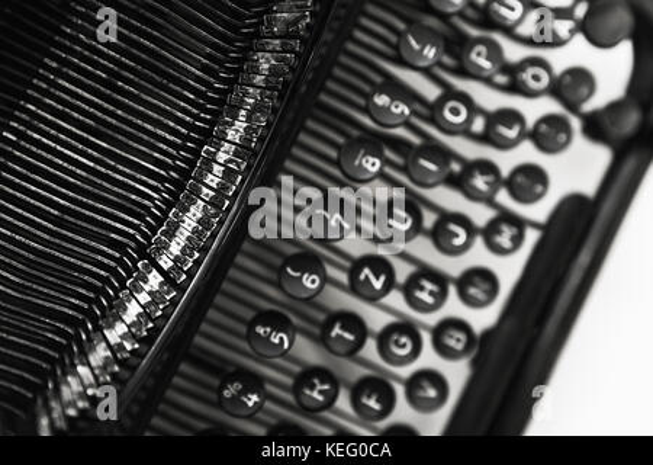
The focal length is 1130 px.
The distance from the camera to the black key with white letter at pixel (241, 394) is 305 millimetres.
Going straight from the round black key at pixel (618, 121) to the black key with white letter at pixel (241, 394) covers 134 millimetres.
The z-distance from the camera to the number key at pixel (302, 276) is 304 millimetres.
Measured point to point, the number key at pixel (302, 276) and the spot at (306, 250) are 11 millimetres apart.
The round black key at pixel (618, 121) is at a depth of 328 millimetres.
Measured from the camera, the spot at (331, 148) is 311 millimetres away.
